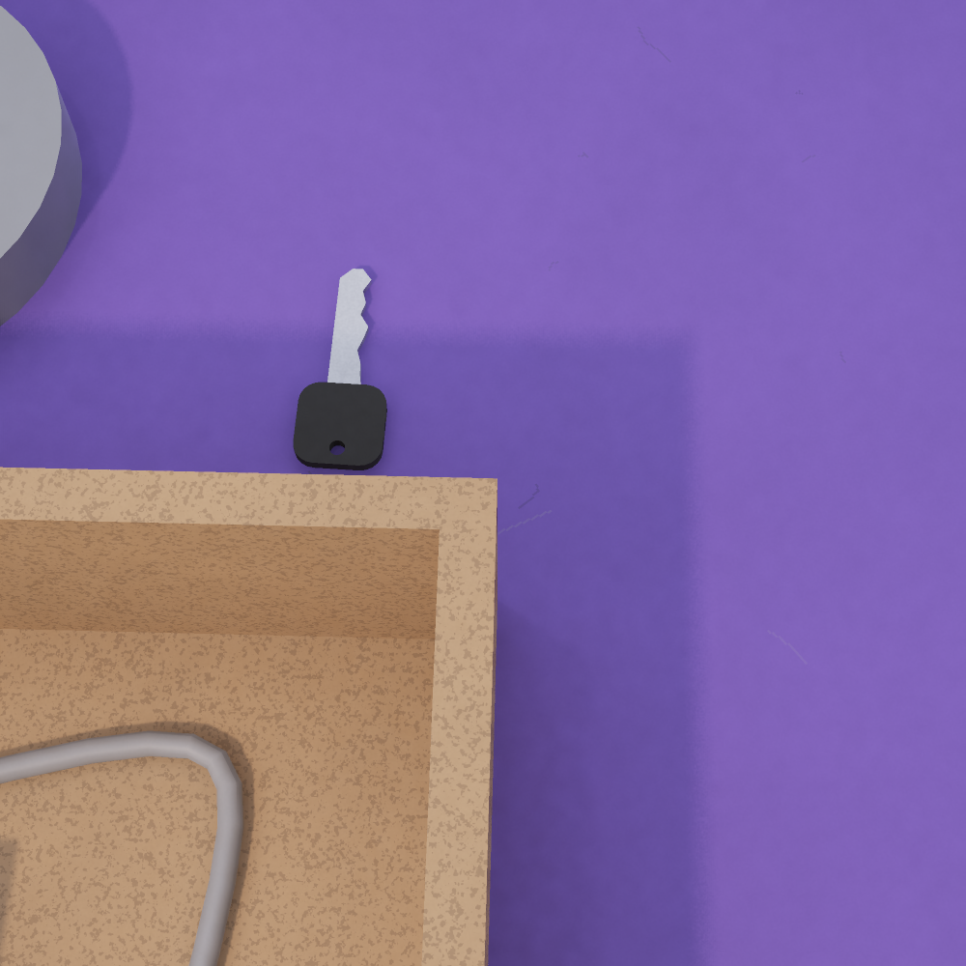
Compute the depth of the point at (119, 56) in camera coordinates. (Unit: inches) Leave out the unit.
19.0

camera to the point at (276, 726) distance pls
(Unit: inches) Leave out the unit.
15.9

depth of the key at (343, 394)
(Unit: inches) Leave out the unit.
17.2

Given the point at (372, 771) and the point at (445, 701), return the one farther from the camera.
point at (372, 771)

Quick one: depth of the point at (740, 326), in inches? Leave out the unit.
17.6

